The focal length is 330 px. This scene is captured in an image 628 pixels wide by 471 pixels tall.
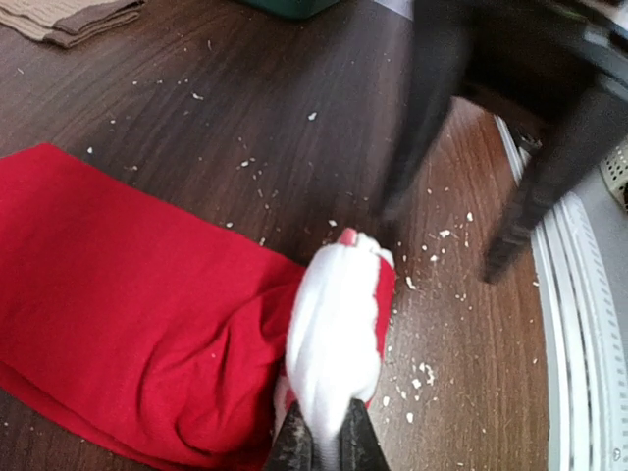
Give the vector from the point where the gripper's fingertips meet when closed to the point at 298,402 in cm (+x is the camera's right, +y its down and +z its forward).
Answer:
(-0.7, -1.2, -1.5)

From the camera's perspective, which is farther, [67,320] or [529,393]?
[529,393]

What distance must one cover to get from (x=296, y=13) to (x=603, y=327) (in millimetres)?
383

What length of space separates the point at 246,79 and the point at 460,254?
0.539 ft

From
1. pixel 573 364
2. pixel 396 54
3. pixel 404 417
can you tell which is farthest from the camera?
pixel 396 54

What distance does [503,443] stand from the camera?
0.125 metres

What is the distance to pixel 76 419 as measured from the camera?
0.228 feet

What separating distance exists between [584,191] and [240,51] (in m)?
0.427

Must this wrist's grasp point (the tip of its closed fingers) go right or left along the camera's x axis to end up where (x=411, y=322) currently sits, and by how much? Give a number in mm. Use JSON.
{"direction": "right", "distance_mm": 38}

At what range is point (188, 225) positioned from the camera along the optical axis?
11.3 centimetres

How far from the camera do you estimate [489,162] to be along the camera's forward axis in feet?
0.815

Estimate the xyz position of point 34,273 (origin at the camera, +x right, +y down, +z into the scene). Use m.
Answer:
(-0.098, 0.010, 0.082)

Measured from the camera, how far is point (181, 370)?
0.083 metres

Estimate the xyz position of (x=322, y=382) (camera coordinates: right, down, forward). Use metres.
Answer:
(0.000, 0.035, 0.078)

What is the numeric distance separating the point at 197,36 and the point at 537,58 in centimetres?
21.2

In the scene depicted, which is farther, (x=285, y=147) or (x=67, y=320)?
(x=285, y=147)

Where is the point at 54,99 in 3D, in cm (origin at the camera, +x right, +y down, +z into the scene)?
(-14.3, -7.7, 12.4)

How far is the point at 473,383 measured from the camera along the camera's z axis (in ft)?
0.448

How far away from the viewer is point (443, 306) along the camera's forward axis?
5.98 inches

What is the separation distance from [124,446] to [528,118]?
0.603 feet

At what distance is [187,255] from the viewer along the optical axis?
0.352 feet

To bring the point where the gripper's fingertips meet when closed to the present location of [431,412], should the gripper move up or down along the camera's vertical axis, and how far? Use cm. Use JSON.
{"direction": "down", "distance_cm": 1.8}

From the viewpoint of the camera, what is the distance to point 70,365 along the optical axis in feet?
0.241

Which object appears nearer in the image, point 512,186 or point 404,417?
point 404,417

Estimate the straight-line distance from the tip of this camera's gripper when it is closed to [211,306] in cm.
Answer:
5.0

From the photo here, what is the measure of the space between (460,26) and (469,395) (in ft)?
0.486

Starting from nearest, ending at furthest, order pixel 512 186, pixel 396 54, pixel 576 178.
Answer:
pixel 576 178 < pixel 512 186 < pixel 396 54
